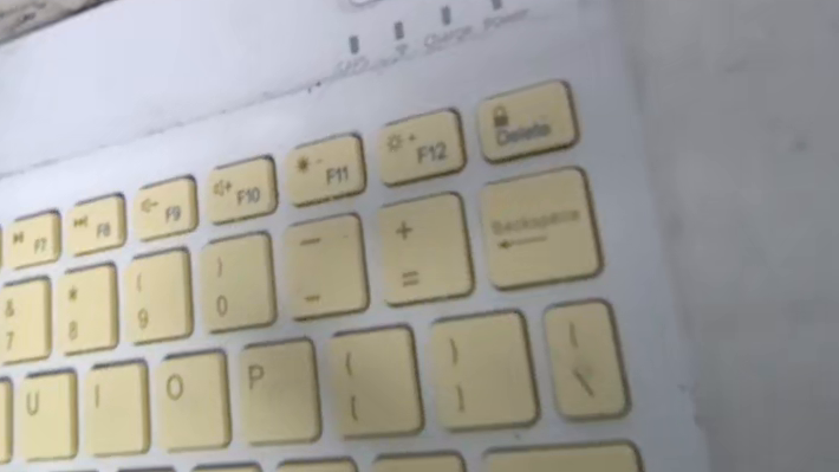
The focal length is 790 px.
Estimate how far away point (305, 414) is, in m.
0.122
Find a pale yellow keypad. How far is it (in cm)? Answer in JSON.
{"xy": [418, 228], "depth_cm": 11.8}
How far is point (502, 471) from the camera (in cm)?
10.7
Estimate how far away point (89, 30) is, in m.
0.159
